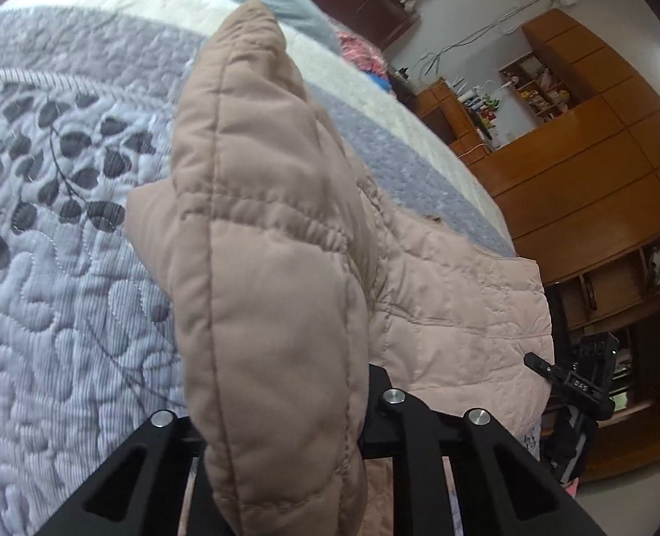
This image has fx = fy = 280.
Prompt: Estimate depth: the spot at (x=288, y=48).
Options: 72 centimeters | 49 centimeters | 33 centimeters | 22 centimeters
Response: 33 centimeters

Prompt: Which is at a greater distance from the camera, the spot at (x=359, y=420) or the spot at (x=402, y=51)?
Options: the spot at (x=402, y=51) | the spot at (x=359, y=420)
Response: the spot at (x=402, y=51)

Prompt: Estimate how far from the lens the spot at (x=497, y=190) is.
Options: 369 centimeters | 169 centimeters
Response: 169 centimeters

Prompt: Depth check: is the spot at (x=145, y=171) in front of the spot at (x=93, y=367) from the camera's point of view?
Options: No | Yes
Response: No

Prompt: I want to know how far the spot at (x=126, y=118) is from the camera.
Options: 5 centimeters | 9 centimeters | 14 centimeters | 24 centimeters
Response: 14 centimeters

